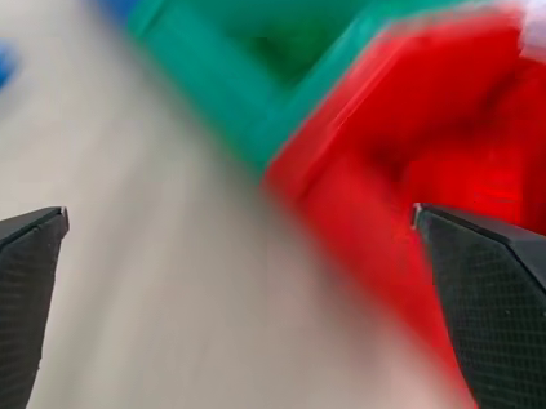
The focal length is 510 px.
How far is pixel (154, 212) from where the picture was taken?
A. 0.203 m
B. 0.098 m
A
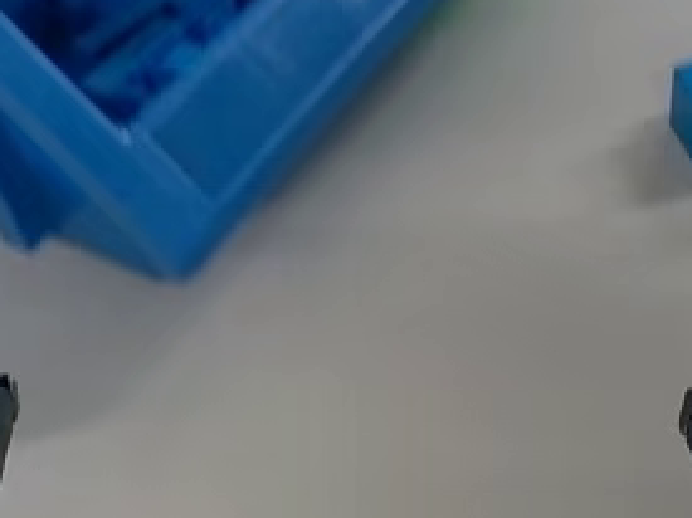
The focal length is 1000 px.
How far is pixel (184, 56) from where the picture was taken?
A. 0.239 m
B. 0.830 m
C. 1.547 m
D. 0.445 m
A
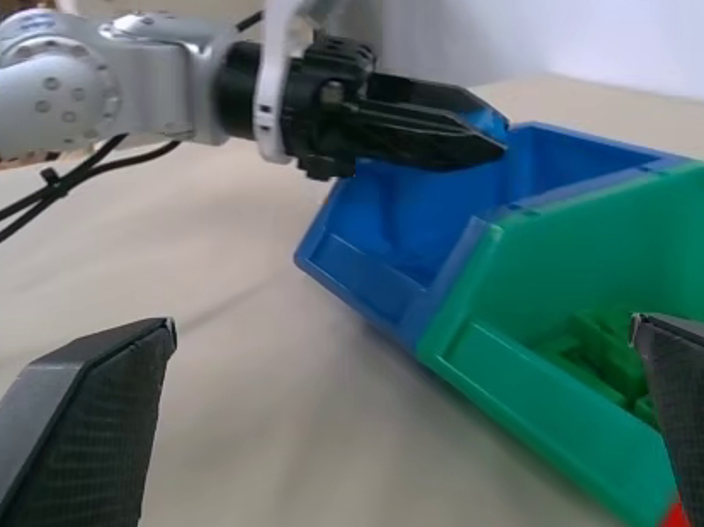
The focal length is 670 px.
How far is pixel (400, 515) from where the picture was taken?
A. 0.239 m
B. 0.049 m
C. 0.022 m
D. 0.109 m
A
